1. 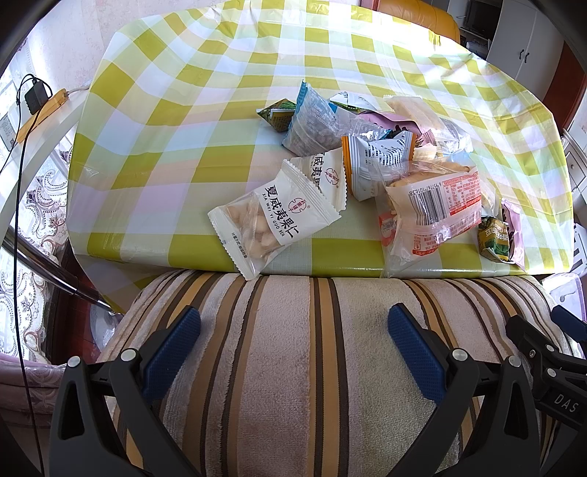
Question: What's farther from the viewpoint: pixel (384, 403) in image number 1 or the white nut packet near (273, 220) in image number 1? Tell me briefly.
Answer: The white nut packet near (273, 220) in image number 1 is farther.

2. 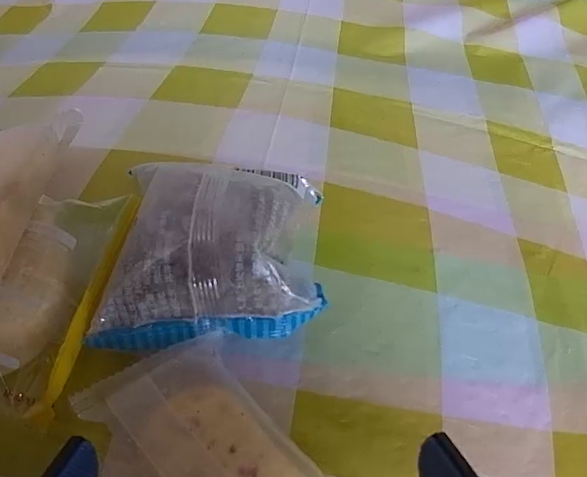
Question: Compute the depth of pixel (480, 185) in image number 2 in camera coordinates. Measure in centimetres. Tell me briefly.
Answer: Its depth is about 24 cm.

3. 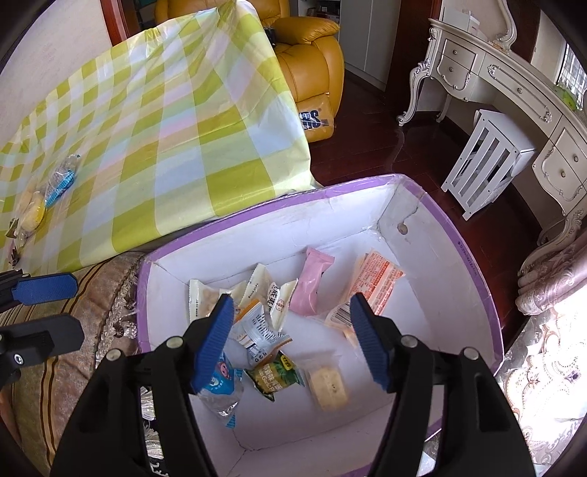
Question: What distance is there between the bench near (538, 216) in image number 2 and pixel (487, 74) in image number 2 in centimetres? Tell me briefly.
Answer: I get 16 cm.

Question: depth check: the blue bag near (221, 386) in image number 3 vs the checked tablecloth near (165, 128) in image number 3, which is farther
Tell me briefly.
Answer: The checked tablecloth, it's more distant.

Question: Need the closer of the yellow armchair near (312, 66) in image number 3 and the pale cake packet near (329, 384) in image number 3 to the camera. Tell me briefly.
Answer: The nearer one is the pale cake packet.

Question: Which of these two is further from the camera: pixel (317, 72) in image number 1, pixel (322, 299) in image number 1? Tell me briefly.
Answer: pixel (317, 72) in image number 1

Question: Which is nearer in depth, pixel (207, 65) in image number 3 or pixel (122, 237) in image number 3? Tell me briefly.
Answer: It looks like pixel (122, 237) in image number 3 is nearer.

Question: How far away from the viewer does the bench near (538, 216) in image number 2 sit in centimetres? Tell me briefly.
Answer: Roughly 23 cm from the viewpoint.

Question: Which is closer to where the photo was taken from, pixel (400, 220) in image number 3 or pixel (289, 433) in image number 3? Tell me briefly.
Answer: Closer: pixel (289, 433) in image number 3

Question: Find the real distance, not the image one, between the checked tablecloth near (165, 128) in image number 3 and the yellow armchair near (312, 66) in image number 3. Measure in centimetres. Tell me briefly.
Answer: ~82 cm

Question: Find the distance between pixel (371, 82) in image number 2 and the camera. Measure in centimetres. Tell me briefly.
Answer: 30 cm from the camera.

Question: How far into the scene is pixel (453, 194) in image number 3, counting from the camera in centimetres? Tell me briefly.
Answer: The depth is 89 cm.

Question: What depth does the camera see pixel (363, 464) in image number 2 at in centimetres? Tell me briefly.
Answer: 12 cm or so.

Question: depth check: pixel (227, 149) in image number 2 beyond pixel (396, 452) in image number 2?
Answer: yes

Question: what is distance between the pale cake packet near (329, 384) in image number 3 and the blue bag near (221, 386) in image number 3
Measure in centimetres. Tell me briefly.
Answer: Straight line: 12 cm.

